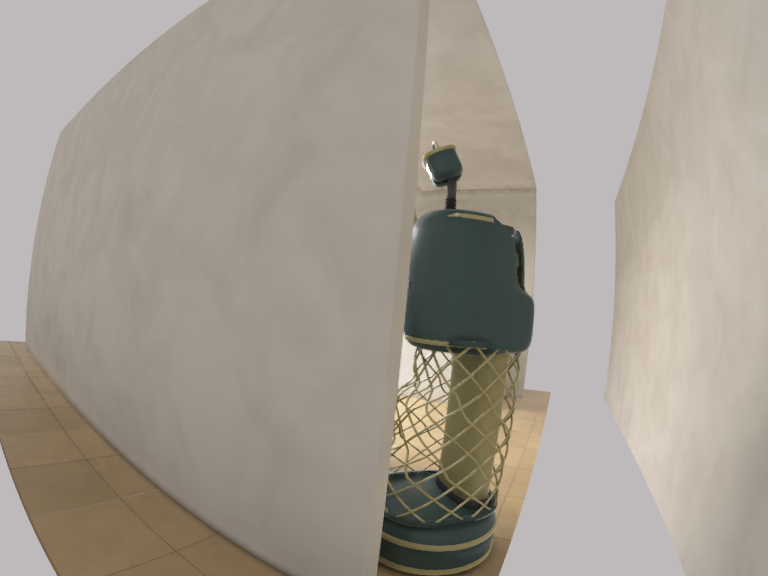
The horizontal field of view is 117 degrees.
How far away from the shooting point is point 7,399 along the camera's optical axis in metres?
1.645

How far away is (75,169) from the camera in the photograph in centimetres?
249.1

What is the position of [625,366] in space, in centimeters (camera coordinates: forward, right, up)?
(321.5, 243.5, -79.1)

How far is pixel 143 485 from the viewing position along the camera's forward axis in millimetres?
1353

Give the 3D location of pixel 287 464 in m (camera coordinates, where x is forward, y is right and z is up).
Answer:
(1.037, -0.293, -0.536)

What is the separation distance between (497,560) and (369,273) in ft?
4.009

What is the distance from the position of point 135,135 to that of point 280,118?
1.355 metres

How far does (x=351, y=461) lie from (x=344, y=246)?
0.584 m

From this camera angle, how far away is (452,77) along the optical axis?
250.1 centimetres

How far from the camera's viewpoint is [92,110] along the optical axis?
2550mm

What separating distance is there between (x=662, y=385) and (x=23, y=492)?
3.416m

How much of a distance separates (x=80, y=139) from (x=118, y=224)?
193.1 cm

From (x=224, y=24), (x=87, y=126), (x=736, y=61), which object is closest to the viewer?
(x=736, y=61)

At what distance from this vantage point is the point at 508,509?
1.602m

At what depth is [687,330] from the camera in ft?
5.024

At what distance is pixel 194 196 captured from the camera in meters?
1.387

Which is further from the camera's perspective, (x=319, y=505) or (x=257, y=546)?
(x=257, y=546)

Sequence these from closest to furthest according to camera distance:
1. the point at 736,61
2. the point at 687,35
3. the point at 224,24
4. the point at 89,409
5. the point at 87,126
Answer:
the point at 736,61, the point at 687,35, the point at 224,24, the point at 89,409, the point at 87,126

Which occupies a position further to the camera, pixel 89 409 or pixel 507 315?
pixel 89 409

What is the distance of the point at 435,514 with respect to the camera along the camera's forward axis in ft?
3.923

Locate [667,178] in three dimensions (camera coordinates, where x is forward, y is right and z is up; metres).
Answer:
(1.916, 1.858, 0.718)

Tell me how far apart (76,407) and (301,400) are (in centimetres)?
224.4
